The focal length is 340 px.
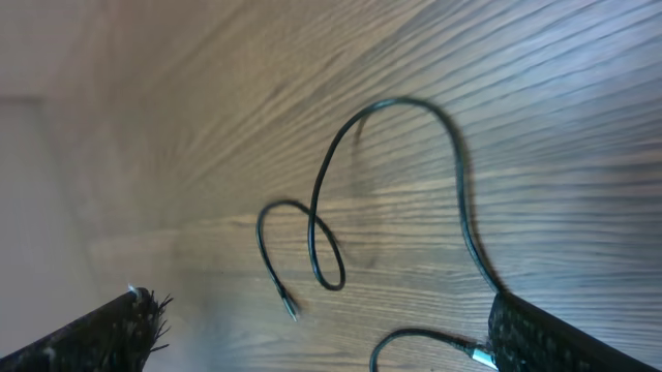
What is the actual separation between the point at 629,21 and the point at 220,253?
1.513ft

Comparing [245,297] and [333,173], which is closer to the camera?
[333,173]

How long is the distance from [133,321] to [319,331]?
324 millimetres

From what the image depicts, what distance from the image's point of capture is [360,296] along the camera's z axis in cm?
32.4

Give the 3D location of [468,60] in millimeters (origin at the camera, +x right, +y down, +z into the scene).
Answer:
(93, -82, 221)

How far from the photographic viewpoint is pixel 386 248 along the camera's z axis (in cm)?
29.4

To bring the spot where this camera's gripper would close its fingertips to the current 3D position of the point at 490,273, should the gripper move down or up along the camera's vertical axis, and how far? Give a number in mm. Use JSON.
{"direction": "down", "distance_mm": 30}

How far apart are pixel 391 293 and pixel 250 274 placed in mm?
206

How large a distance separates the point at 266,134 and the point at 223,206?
133 millimetres

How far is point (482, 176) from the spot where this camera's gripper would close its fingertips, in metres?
0.178

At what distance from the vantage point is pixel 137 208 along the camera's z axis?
0.619m

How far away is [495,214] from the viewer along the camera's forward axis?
23.1cm

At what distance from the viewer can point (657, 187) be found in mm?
177

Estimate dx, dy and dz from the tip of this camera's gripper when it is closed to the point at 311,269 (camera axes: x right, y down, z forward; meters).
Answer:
(-0.017, 0.056, 0.264)

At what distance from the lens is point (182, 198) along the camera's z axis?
1.647 feet

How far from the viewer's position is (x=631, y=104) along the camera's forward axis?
176mm

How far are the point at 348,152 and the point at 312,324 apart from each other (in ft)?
0.679

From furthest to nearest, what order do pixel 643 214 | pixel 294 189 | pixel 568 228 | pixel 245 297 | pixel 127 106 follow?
pixel 127 106 > pixel 245 297 > pixel 294 189 > pixel 568 228 > pixel 643 214

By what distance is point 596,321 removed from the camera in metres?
0.208

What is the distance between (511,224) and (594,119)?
0.079 meters

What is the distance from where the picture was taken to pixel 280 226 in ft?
1.231

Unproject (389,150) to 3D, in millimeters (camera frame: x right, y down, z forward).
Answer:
(50, -27, 271)

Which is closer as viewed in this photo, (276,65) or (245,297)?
(276,65)

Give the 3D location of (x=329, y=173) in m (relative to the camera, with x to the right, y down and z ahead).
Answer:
(0.001, -0.010, 0.315)

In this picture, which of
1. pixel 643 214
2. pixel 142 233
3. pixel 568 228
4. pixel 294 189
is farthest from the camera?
pixel 142 233

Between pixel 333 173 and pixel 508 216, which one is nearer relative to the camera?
pixel 508 216

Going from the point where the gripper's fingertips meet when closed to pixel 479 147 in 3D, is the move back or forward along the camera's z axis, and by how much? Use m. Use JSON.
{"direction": "forward", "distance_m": 0.133}
